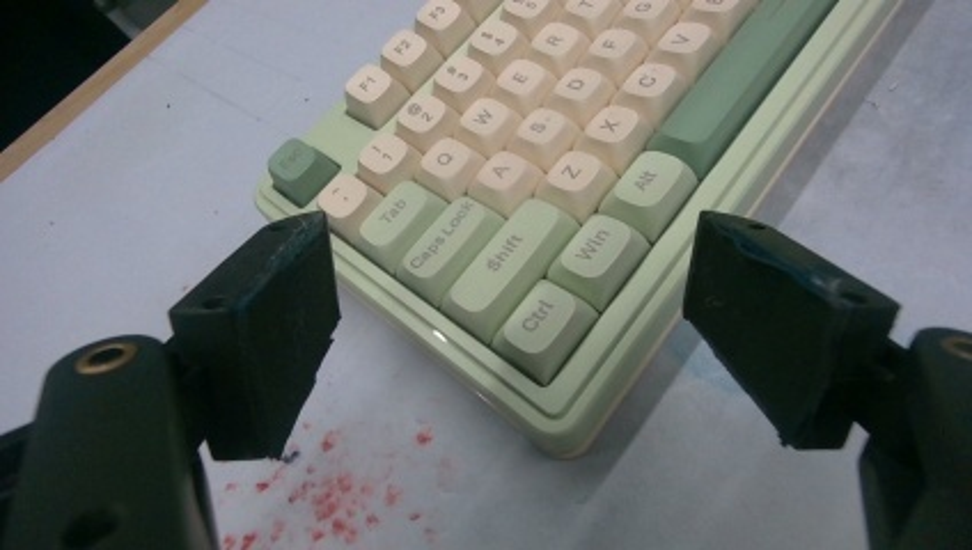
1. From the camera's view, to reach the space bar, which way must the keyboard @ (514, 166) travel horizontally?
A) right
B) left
A
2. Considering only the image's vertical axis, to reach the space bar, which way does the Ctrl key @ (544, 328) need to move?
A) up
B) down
A
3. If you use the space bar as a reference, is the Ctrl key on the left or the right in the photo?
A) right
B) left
B
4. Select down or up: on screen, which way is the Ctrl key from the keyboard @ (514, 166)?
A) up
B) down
B
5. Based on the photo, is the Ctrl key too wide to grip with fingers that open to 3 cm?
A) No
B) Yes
A
